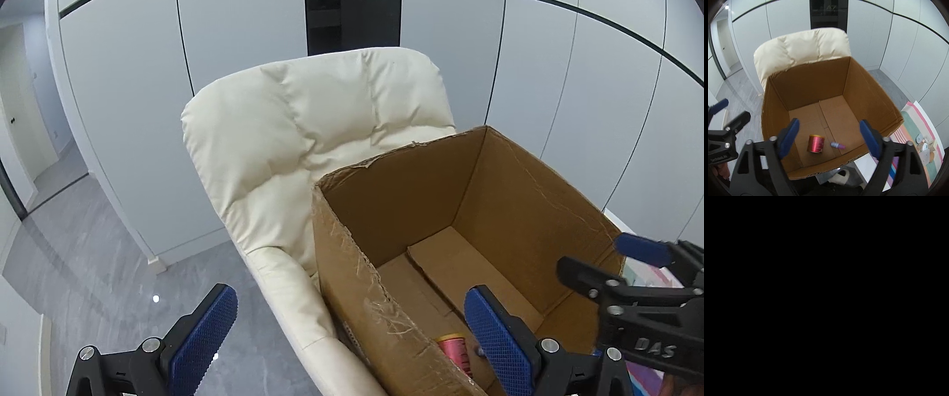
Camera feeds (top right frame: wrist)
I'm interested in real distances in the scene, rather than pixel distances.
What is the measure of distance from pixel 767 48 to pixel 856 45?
0.958m

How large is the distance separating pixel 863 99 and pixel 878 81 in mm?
1076

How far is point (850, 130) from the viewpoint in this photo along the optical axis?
35.2 cm

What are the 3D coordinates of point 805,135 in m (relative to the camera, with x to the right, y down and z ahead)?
(-0.093, 0.161, 0.332)

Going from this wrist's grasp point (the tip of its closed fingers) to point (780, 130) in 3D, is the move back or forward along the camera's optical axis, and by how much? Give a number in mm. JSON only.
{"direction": "forward", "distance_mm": 105}

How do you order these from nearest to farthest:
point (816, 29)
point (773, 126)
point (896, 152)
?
point (896, 152)
point (773, 126)
point (816, 29)

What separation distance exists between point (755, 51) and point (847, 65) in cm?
42.4

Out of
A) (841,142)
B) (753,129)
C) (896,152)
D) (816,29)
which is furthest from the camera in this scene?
(753,129)

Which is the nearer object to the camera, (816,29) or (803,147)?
(803,147)

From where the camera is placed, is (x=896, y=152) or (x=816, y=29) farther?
(x=816, y=29)

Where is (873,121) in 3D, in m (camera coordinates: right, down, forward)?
(0.149, 0.089, 0.280)

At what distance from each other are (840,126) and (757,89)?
108.0 cm

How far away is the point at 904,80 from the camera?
38.49 inches

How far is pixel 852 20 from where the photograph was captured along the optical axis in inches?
27.56

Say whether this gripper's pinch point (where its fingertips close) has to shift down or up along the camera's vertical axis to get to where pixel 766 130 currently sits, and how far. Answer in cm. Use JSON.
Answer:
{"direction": "down", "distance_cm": 3.6}

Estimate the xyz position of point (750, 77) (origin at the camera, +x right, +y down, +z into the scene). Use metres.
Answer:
(-0.873, -0.196, 0.738)

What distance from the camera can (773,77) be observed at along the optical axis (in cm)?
24.6

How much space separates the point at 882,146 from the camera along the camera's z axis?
6.4cm

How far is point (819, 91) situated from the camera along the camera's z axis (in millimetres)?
384

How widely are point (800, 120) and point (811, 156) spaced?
0.158 meters

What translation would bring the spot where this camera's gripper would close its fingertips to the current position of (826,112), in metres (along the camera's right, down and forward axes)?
(-0.011, 0.037, 0.268)

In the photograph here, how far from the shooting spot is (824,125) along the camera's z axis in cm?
36.7

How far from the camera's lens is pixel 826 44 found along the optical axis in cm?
42.8

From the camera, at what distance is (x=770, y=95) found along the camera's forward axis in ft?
0.756

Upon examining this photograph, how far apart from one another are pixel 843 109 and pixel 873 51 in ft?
3.681

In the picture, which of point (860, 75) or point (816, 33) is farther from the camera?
point (816, 33)

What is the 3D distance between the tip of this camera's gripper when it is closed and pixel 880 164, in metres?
0.093
